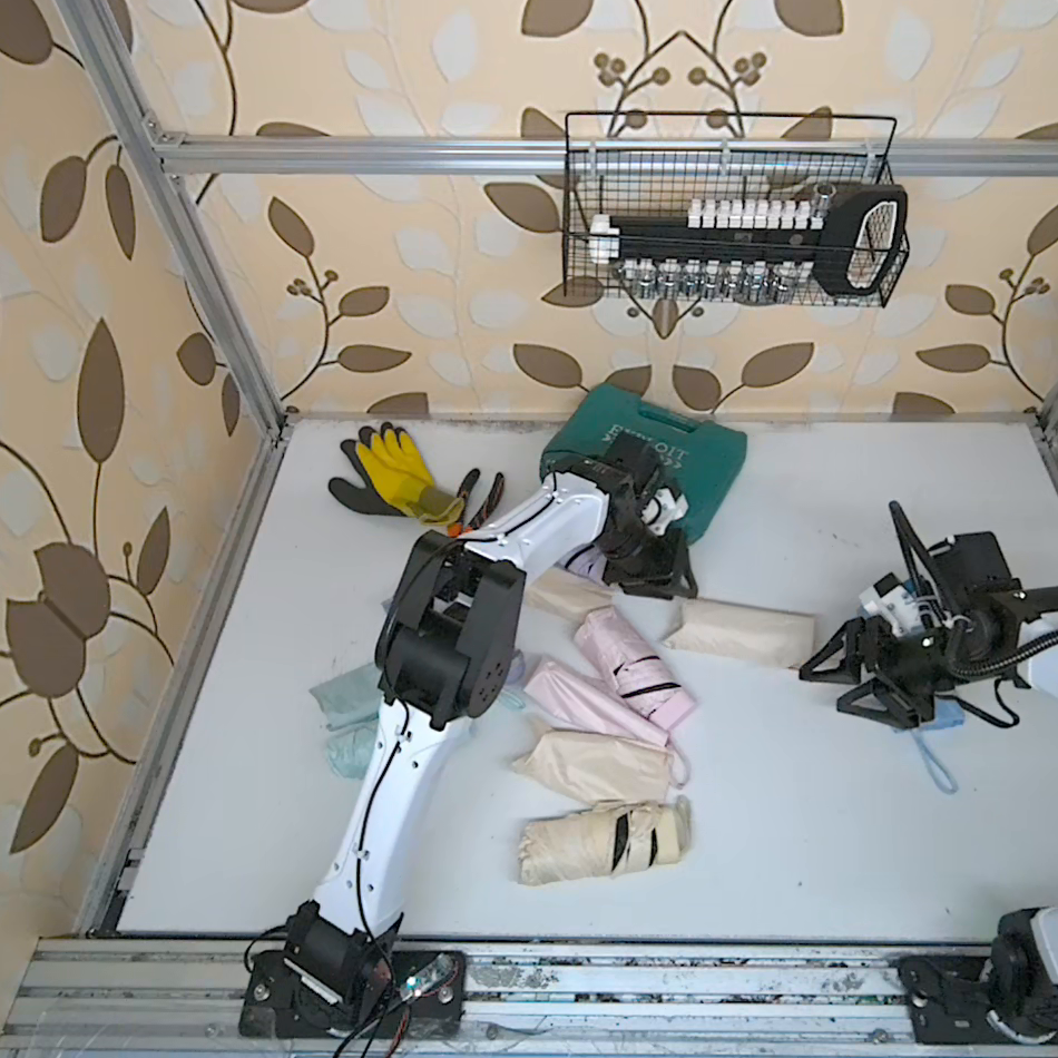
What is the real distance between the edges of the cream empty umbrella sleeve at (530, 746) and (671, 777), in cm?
15.7
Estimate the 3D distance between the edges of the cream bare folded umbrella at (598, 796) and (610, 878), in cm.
7.7
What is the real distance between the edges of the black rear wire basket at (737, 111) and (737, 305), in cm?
22.5
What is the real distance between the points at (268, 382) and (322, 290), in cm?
20.6
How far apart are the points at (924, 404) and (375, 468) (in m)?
0.819
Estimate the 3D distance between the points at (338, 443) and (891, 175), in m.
0.814
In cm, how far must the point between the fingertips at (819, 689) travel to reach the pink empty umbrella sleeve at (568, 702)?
27.1
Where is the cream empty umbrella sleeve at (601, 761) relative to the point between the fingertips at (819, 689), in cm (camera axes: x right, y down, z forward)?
-22.8, 8.2, 2.2
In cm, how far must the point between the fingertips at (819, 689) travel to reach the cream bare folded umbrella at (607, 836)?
26.4
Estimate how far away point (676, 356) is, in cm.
118.6
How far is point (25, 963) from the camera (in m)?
0.773
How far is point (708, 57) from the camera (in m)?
0.868
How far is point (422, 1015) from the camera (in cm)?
73.9
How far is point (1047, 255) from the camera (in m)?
1.046
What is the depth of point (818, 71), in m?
0.877
